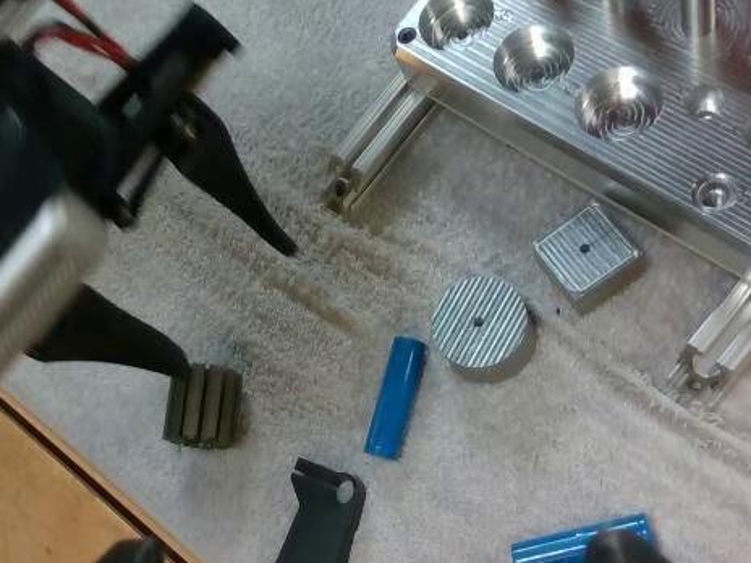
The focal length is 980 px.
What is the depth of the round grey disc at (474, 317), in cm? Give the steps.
True size ≈ 5.4 cm
Opposite edges: (447, 290), (521, 364)
Apparent size = √((521 − 447)² + (364 − 290)²) = 105 px
Depth = focal length × true size ÷ apparent size = 980 × 5.4 ÷ 105 = 50.4 cm
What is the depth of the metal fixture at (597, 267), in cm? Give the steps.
True size ≈ 4.5 cm
Opposite edges: (562, 223), (617, 292)
Apparent size = √((617 − 562)² + (292 − 223)²) = 88 px
Depth = focal length × true size ÷ apparent size = 980 × 4.5 ÷ 88 = 50.1 cm
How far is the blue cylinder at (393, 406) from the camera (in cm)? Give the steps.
True size ≈ 6.5 cm
Opposite edges: (380, 457), (413, 338)
Apparent size = √((413 − 380)² + (457 − 338)²) = 123 px
Depth = focal length × true size ÷ apparent size = 980 × 6.5 ÷ 123 = 51.8 cm
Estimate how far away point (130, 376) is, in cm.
59.8
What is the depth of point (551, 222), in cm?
53.7
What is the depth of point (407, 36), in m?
0.541
